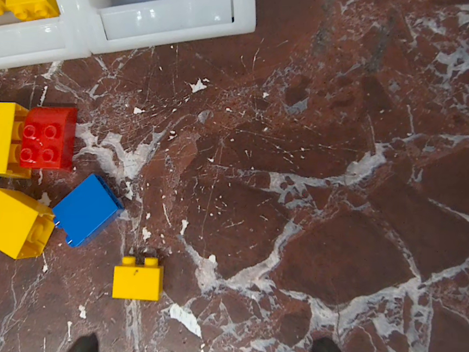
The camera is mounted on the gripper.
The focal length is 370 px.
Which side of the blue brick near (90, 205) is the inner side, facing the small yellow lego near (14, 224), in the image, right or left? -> left
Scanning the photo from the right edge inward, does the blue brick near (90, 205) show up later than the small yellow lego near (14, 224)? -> no
